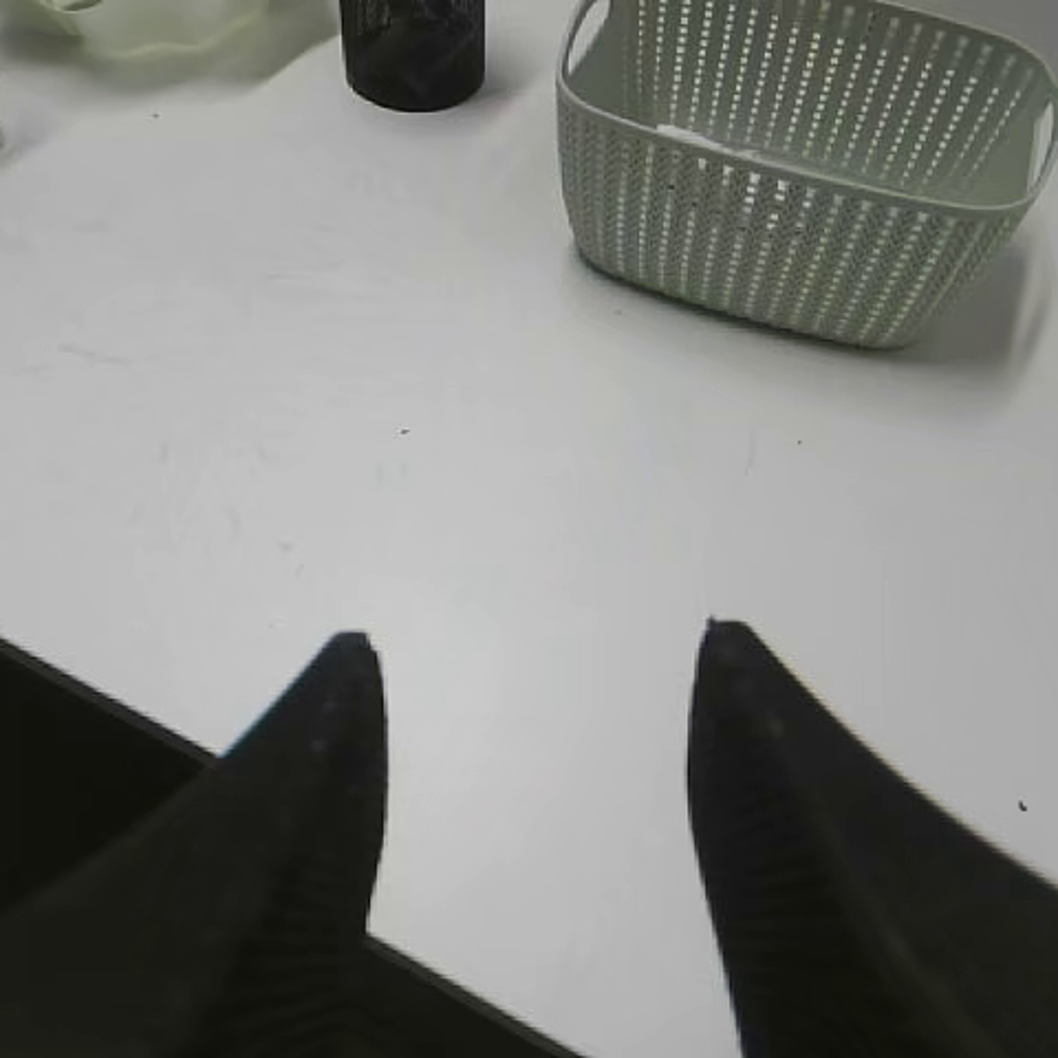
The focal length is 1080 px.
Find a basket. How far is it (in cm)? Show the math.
Pixel: (862, 221)
Opposite edges: (559, 96), (1023, 212)
Apparent size = sqrt((1023 - 559)^2 + (212 - 96)^2) = 478 px
Actual size ≈ 18.9 cm
Depth = focal length * actual size / apparent size = 1080 * 18.9 / 478 = 42.7 cm
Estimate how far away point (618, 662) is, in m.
0.384
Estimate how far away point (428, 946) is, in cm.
32.3
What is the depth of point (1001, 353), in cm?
49.5
